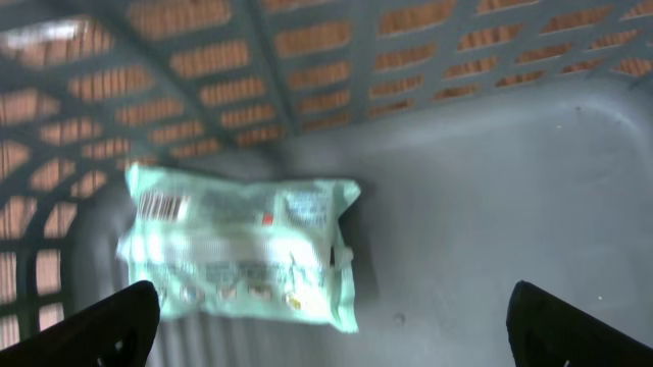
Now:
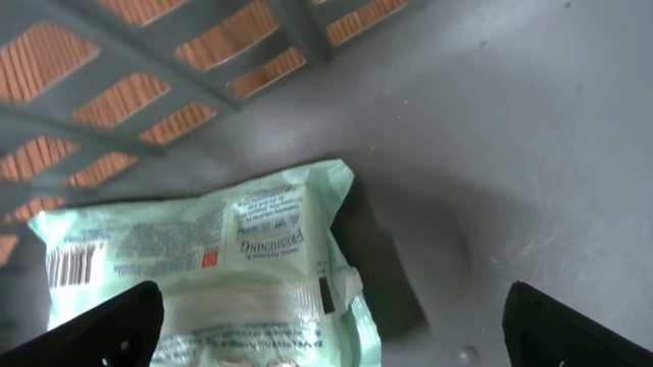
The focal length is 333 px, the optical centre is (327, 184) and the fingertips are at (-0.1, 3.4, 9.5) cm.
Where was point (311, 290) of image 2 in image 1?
[325, 252]
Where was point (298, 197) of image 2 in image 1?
[326, 197]
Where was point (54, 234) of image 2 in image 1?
[145, 182]
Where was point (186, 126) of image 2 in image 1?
[261, 138]
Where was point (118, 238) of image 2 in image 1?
[198, 195]
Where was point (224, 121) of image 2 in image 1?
[285, 140]
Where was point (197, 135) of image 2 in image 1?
[262, 144]
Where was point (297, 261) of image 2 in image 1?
[321, 233]
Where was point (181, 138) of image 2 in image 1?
[252, 143]
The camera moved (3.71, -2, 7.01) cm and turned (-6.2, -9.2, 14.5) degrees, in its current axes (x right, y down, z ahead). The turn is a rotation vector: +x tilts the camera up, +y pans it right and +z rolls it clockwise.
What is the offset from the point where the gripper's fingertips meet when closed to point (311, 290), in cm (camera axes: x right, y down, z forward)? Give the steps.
In image 1: (325, 252)
Lens distortion: small
Corrected for the turn = (325, 252) rotated by (6.2, 9.2, -14.5) degrees = (391, 208)
Parallax in y = 208 − 290 = -82 px
Pixels from centre = 208 − 184 = 24 px
Depth = (focal length × move down − pixels from centre × move ahead) ÷ parallax = (333 × (-2) − 24 × 7.01) ÷ (-82) = (-666 − 168.24) ÷ (-82) = -834.24 ÷ (-82) = 10.2 cm
Right of the camera = (x − centre x) × depth ÷ focal length = (311 − 327) × 10.2 ÷ 333 = -0.5 cm
Down from the camera = (y − centre y) × depth ÷ focal length = (290 − 184) × 10.2 ÷ 333 = 3.2 cm
From the fingertips = (right, down, depth) − fingertips = (-0.5, 3.2, 10.2) − (-0.1, 3.4, 9.5) = (-0.4, -0.2, 0.7) cm
Is that point where the fingertips would close? maybe
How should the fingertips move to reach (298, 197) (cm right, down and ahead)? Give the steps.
In image 1: (326, 197)
Lens distortion: small
Corrected for the turn = (326, 197) rotated by (6.2, 9.2, -14.5) degrees = (378, 154)
Parallax in x = 378 − 298 = 80 px
Pixels from centre = 378 − 327 = 51 px
Depth = (focal length × move right − pixels from centre × move ahead) ÷ parallax = (333 × 3.71 − 51 × 7.01) ÷ 80 = (1235.43 − 357.51) ÷ 80 = 877.92 ÷ 80 = 11.0 cm
Right of the camera = (x − centre x) × depth ÷ focal length = (298 − 327) × 11.0 ÷ 333 = -1.0 cm
Down from the camera = (y − centre y) × depth ÷ focal length = (197 − 184) × 11.0 ÷ 333 = 0.4 cm
From the fingertips = (right, down, depth) − fingertips = (-1.0, 0.4, 11.0) − (-0.1, 3.4, 9.5) = (-0.9, -3.0, 1.5) cm
Is that point where the fingertips would close? no
